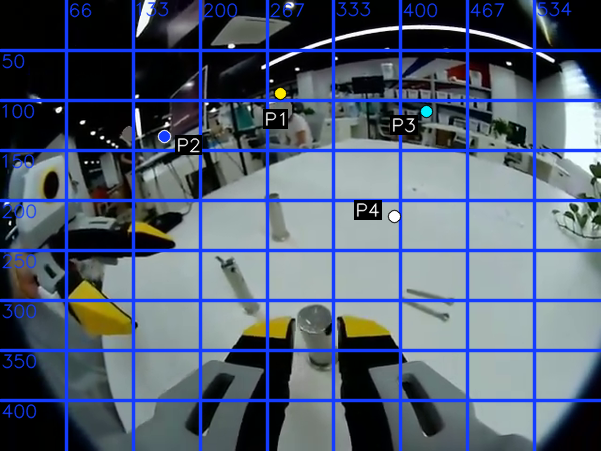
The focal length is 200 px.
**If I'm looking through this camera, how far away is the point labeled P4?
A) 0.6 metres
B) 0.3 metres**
B

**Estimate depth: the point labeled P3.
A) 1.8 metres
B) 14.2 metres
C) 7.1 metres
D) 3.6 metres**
D

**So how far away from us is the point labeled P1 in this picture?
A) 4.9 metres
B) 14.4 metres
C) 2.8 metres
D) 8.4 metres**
A

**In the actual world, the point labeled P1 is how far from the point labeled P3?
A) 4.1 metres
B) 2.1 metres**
A

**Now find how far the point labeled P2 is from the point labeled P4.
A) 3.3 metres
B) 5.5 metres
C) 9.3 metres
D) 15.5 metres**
B

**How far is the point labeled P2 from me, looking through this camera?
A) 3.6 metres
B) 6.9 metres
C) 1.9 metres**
A

